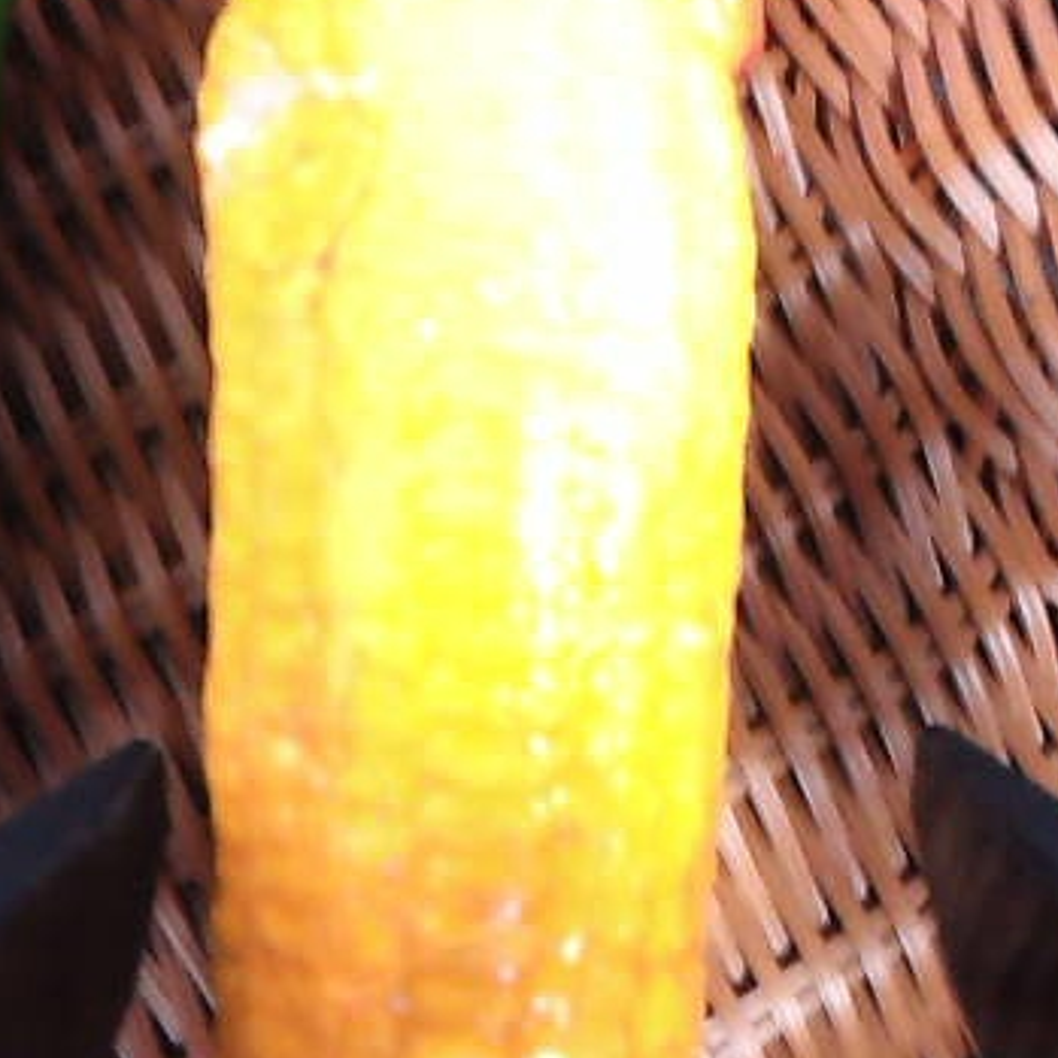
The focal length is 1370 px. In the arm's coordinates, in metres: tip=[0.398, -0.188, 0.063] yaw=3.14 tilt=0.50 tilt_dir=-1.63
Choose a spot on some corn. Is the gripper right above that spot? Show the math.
Corn: pixel (477, 535)
Going straight down, the gripper lands at: (555, 772)
Offset right in the picture ≈ -0.007 m
Offset up in the picture ≈ 0.020 m
Picture right, in the arm's axes = (cos(yaw), sin(yaw)) = (cos(3.14), sin(3.14)) = (-1.000, 0.002)
Picture up, in the arm's axes = (-sin(yaw), cos(yaw)) = (-0.002, -1.000)
Move = offset right · picture right + offset up · picture up = -0.007 · (-1.000, 0.002) + 0.020 · (-0.002, -1.000) = (0.007, -0.020) m
Goal = tip + move = (0.398, -0.188) + (0.007, -0.020) = (0.405, -0.208) m
Distance to move = √(0.007² + (-0.020)²) = 0.021 m
Lined up (within 0.02 m)? 0.021 ≥ 0.02, so no
